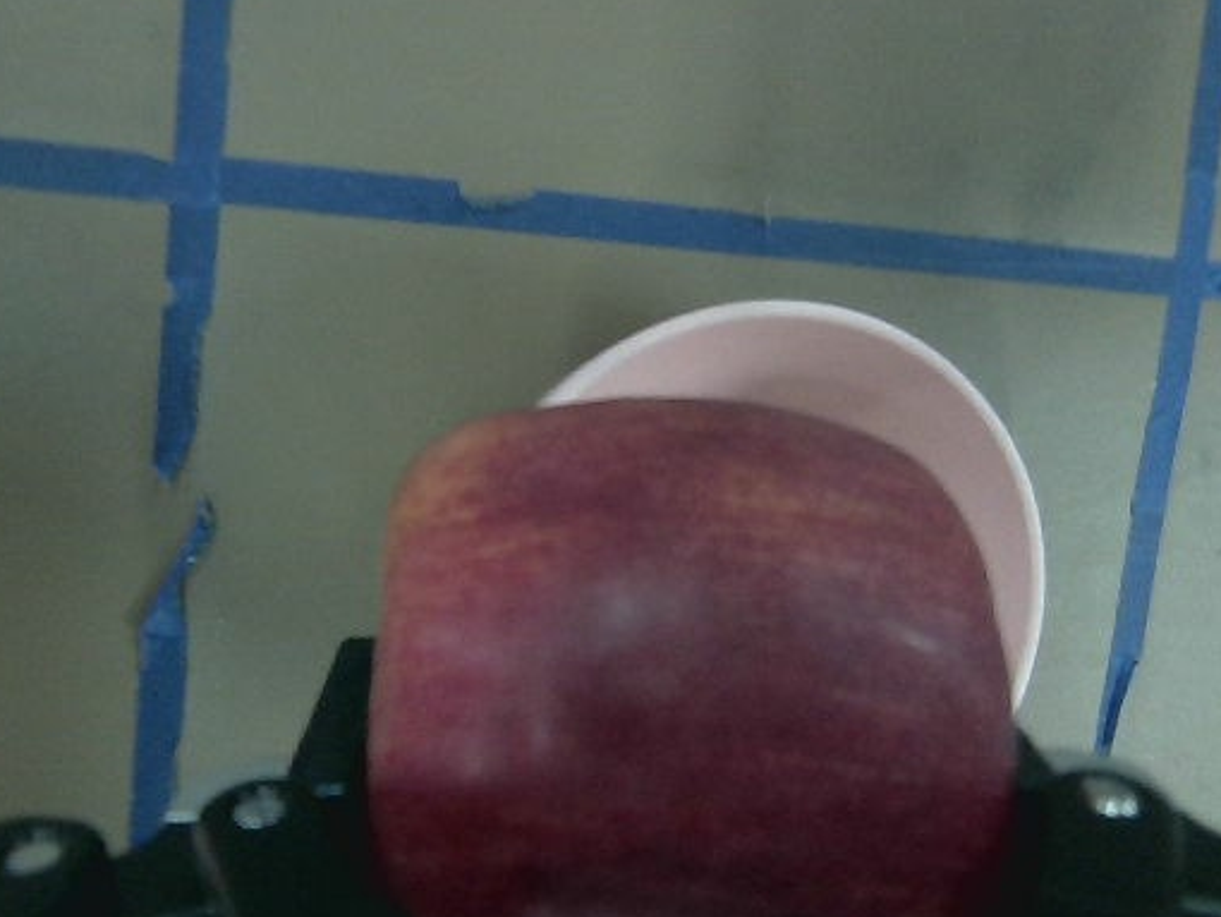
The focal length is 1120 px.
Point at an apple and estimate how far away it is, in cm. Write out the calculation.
Position in the image: (693, 748)
Edge pixels: (372, 702), (1009, 702)
Size in the image = 1009 - 372 = 637 px
Physical size: about 6.7 cm
Distance = focal length * physical size / size in the image = 1120 * 6.7 / 637 = 11.8 cm
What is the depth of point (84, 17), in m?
0.221
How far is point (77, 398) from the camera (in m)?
0.229
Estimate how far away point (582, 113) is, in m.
0.246
